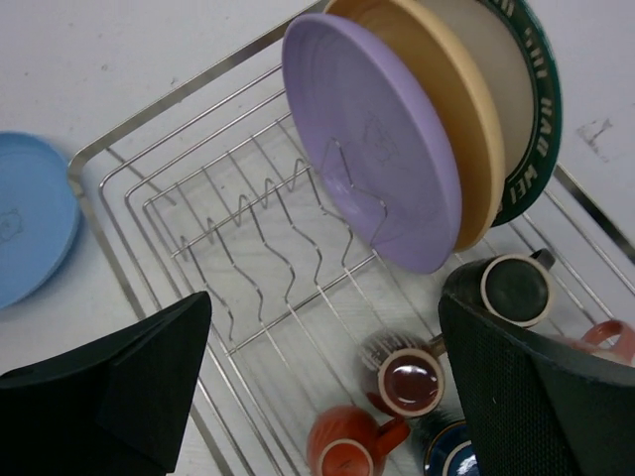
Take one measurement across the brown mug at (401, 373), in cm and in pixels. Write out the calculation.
Physical size ≈ 5.8 cm
Edges: (401, 332), (401, 416)
Size in the image = 416 − 332 = 84 px
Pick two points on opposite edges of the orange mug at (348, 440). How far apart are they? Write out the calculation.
Physical size ≈ 7.1 cm
Edges: (309, 440), (404, 440)
Size in the image = 404 − 309 = 95 px
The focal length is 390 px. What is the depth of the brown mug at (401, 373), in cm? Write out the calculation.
Distance from the camera = focal length × physical size ÷ size in the image = 390 × 5.8 ÷ 84 = 26.9 cm
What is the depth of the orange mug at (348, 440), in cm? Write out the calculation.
Distance from the camera = focal length × physical size ÷ size in the image = 390 × 7.1 ÷ 95 = 29.1 cm
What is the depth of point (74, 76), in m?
0.453
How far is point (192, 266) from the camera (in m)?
0.389
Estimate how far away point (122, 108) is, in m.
0.438
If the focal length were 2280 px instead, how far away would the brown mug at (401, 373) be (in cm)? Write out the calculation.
Distance from the camera = focal length × physical size ÷ size in the image = 2280 × 5.8 ÷ 84 = 157.4 cm
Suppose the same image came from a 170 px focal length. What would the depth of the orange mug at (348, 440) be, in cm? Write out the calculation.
Distance from the camera = focal length × physical size ÷ size in the image = 170 × 7.1 ÷ 95 = 12.7 cm
